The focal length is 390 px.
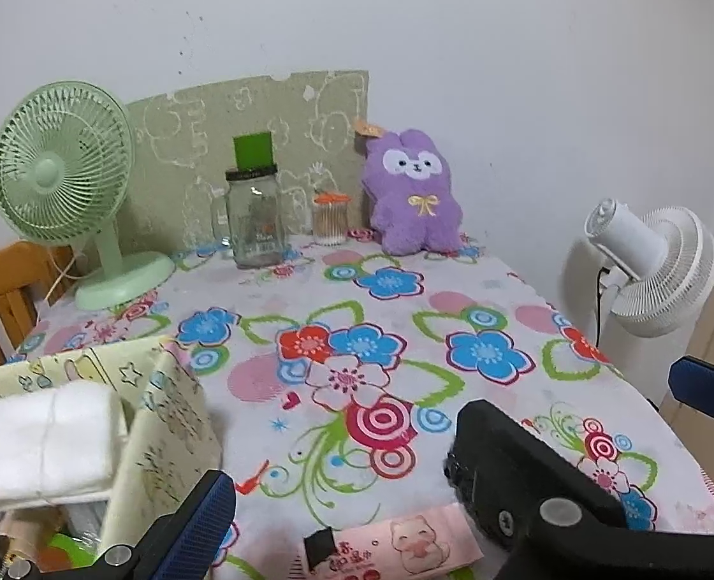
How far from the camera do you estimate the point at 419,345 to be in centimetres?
35.5

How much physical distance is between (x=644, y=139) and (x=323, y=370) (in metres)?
0.890

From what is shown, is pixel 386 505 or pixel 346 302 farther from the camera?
pixel 346 302

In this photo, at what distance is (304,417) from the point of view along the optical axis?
276 millimetres

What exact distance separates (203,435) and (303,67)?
57.7cm

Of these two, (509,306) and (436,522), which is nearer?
(436,522)

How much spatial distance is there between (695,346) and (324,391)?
1.266 m

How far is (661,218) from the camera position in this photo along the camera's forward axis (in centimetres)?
62.0

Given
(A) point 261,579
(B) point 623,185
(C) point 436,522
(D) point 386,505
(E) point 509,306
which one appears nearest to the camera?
(A) point 261,579

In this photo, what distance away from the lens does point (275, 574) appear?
0.163m

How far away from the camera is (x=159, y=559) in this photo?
62 mm

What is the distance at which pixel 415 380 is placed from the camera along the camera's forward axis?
0.309 meters

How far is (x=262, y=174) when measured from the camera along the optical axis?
49.8 centimetres

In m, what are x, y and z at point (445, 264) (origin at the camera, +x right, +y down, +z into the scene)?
(0.120, -0.037, 0.531)

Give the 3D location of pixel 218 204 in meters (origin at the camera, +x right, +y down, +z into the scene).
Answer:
(-0.236, -0.153, 0.638)

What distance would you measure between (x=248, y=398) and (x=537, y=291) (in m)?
0.721

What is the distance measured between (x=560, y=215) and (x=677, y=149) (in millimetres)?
433

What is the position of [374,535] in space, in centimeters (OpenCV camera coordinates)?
(0.8, 12.7, 17.5)

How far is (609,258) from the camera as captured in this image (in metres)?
0.641

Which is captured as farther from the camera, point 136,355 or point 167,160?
point 167,160

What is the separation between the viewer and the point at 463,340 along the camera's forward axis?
36.0 centimetres

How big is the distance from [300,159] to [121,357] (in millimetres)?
510

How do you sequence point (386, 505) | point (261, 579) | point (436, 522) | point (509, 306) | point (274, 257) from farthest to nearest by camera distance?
point (274, 257)
point (509, 306)
point (386, 505)
point (436, 522)
point (261, 579)
